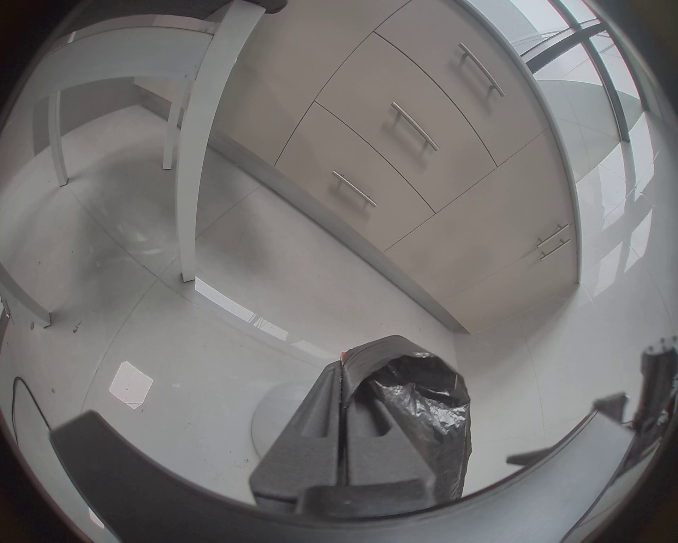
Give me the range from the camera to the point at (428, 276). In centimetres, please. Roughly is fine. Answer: Approx. 66 cm
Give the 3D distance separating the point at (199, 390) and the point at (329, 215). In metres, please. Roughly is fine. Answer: Approx. 0.61 m
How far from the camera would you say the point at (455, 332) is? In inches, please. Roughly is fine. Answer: Approx. 39 in
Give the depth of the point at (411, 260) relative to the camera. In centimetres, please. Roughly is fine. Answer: Approx. 63 cm
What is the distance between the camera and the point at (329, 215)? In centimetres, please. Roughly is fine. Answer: Approx. 64 cm
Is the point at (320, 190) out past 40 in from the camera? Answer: No
